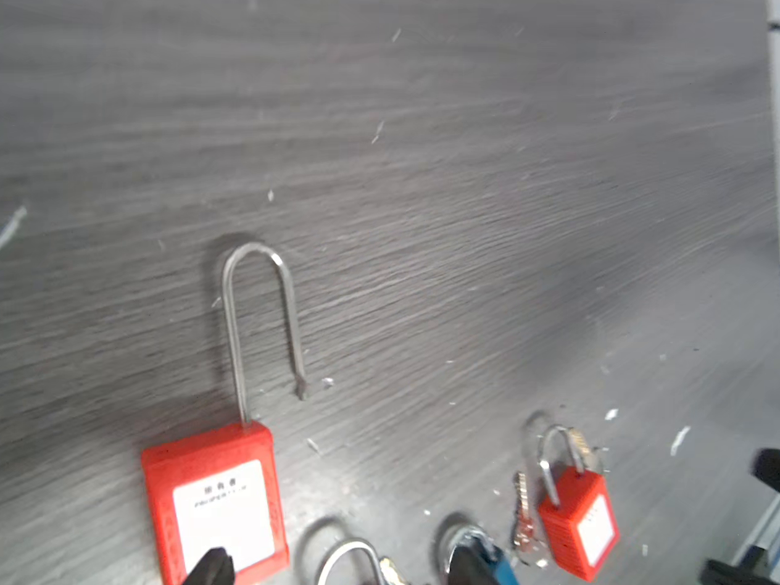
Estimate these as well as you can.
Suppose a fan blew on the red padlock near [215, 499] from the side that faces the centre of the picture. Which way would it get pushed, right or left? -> left
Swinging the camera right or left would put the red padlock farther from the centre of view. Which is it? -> right
